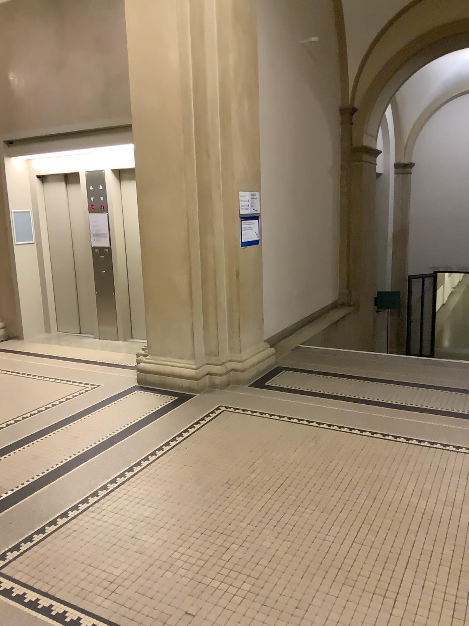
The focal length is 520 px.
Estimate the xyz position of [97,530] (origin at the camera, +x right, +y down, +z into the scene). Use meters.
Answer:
(-0.70, 1.16, 2.69)

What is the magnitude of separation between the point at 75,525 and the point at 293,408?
2.06m

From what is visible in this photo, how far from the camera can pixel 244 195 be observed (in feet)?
16.0

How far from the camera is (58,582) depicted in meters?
2.32

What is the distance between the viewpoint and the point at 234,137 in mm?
4773

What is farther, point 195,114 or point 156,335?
point 156,335

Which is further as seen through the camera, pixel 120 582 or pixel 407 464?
pixel 407 464

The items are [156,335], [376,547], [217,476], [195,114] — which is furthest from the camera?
[156,335]

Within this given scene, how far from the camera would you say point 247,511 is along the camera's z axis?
111 inches

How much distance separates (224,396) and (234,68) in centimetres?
294

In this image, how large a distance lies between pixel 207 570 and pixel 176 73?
3.81 m

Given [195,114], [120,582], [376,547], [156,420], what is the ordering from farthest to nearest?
[195,114]
[156,420]
[376,547]
[120,582]

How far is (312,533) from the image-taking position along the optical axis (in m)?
2.61

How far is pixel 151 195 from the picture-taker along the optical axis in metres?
4.58

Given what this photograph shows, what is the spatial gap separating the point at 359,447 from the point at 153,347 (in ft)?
7.25

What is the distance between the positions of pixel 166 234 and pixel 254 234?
0.85 metres

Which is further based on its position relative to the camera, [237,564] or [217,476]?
[217,476]

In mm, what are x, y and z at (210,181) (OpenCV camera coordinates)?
(-211, -1125, 4676)

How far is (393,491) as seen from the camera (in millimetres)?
2971

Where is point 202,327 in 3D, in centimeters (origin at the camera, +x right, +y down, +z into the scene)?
(-29, 20, 490)

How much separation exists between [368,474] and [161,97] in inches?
134

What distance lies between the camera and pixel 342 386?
187 inches

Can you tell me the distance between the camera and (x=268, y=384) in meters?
4.84
